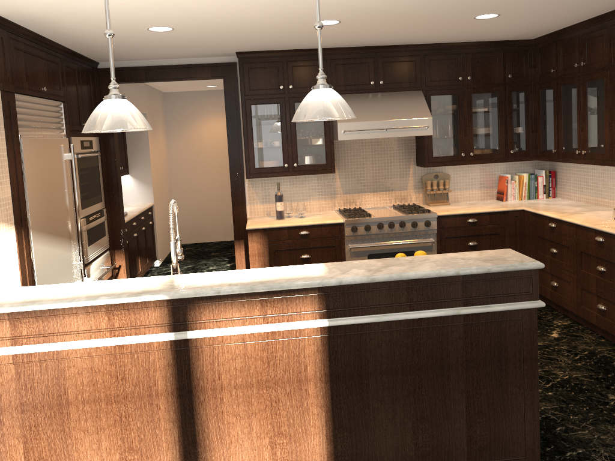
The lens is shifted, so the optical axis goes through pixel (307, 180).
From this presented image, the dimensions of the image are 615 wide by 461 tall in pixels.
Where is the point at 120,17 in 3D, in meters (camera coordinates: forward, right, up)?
(3.52, -1.24, 1.09)

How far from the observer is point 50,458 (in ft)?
7.66

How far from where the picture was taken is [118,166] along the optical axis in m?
5.52

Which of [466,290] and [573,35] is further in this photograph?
[573,35]

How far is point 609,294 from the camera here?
4.05 m

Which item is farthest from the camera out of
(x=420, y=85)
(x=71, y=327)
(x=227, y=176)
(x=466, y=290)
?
(x=227, y=176)

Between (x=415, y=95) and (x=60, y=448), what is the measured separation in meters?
4.24

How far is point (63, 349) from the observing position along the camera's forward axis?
7.48 feet

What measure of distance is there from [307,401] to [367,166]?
355 centimetres

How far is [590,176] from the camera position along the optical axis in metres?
5.16

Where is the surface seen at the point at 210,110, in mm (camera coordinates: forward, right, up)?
(8986, -1644, 1181)

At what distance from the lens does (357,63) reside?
17.5ft

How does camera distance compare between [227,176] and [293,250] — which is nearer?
[293,250]

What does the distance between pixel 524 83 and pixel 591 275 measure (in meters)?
2.16

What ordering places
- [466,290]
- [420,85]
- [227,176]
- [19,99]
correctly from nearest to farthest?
[466,290]
[19,99]
[420,85]
[227,176]

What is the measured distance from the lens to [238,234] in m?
5.64

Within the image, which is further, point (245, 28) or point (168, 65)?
point (168, 65)

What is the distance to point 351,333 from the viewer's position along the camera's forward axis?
2.41 metres

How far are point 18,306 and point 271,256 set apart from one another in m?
2.97

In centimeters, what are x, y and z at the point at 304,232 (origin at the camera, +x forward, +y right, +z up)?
(507, -3, -50)

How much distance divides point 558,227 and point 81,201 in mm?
4190

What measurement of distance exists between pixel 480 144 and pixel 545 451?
3.29 metres

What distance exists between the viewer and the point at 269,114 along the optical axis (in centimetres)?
529
